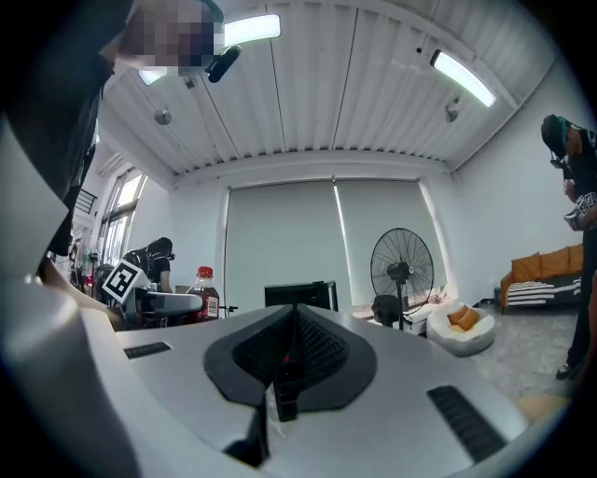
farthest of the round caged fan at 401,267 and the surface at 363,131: the surface at 363,131
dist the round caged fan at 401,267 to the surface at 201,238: 2.6 meters
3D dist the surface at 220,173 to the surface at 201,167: 0.5 meters
